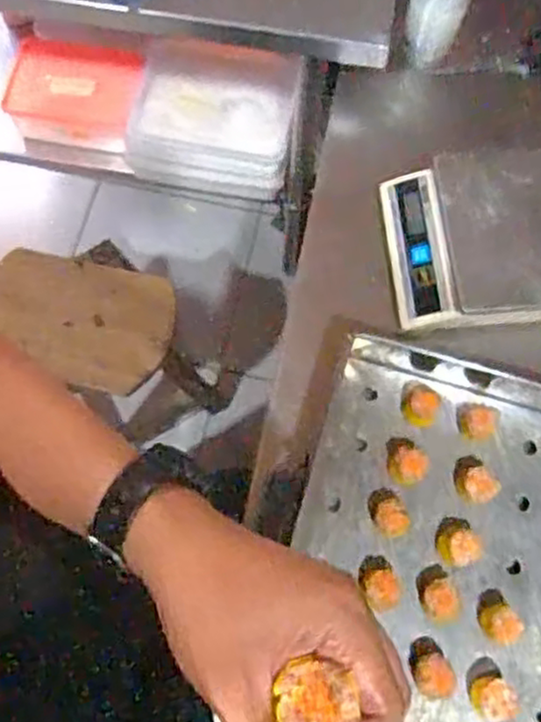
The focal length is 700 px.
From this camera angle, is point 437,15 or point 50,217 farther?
point 50,217

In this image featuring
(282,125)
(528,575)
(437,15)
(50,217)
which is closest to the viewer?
(528,575)

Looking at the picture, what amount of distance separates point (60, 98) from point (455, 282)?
32.55 inches

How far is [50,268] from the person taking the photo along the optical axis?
3.507 ft

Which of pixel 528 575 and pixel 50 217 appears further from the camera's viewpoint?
pixel 50 217

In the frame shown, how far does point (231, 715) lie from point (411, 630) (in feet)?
1.260

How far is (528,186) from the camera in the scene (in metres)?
0.716

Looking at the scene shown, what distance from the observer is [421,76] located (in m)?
0.842

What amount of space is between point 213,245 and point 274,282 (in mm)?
197

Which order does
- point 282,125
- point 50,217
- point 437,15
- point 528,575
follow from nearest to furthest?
point 528,575 < point 437,15 < point 282,125 < point 50,217

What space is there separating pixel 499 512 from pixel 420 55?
53.3cm

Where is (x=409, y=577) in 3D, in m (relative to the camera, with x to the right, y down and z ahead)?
(0.126, 0.193, 0.658)

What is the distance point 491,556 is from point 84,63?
1042 millimetres

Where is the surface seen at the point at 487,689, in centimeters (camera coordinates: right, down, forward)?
(18.2, 27.1, 61.5)

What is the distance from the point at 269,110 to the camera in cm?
115.8

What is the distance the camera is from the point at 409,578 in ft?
2.160

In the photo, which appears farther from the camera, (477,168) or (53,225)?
(53,225)

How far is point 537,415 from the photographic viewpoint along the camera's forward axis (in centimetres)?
71.2

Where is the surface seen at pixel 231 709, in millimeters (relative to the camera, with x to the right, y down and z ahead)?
(-16, 140, 304)

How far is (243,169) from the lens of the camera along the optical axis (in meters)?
1.177

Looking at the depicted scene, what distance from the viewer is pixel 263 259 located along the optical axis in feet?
5.202

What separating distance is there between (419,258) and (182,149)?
0.601 meters

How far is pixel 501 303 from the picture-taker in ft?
2.276
